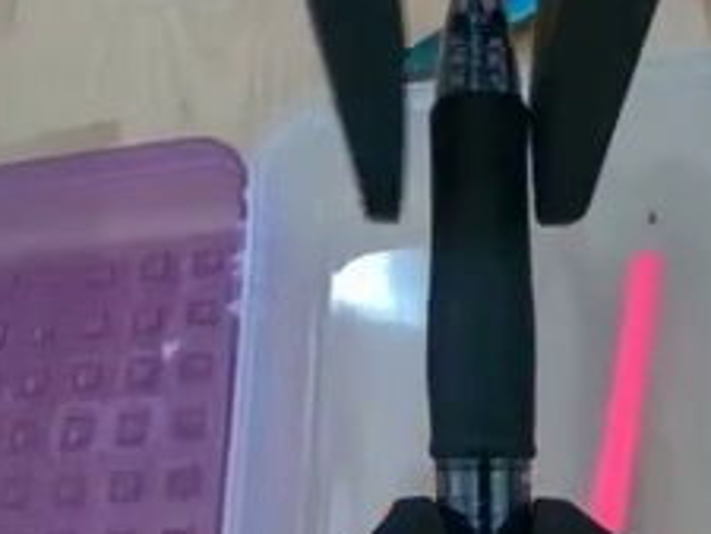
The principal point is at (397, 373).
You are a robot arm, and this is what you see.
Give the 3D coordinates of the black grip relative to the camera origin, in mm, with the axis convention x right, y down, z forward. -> 9, -7, 101
